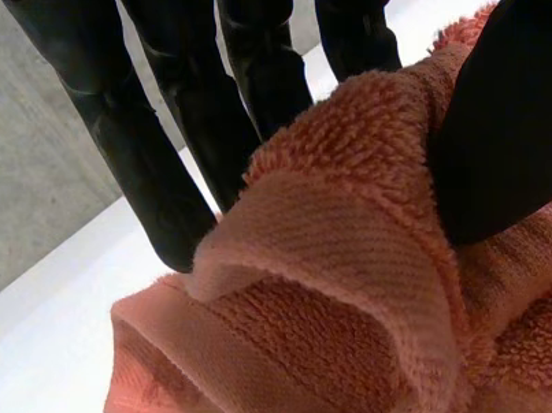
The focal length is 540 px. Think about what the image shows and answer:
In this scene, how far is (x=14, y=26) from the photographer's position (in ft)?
1.818

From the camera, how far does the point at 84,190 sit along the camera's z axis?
1.923 feet

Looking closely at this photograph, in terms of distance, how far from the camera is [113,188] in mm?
600

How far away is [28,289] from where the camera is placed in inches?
18.34

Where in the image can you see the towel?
[344,338]

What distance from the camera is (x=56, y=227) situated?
22.48 inches

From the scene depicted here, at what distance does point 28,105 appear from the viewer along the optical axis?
22.00 inches

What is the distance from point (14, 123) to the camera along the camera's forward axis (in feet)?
1.815

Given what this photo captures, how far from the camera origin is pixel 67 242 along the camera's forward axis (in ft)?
1.820
